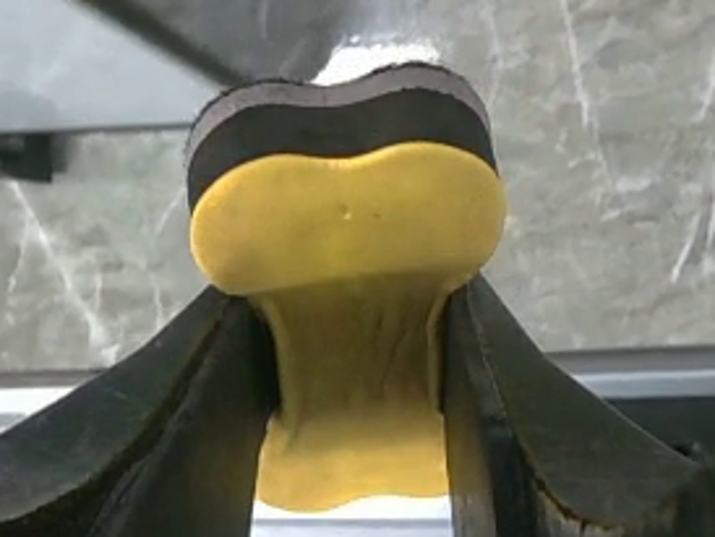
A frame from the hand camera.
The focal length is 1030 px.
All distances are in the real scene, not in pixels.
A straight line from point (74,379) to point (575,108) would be 22.2 centimetres long.
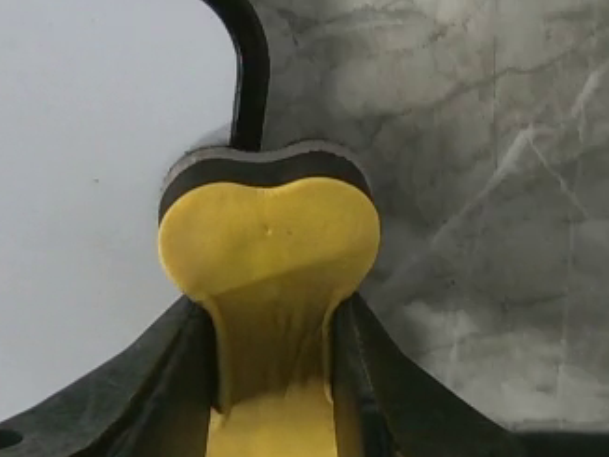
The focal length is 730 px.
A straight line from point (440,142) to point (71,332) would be 8.2 centimetres long.
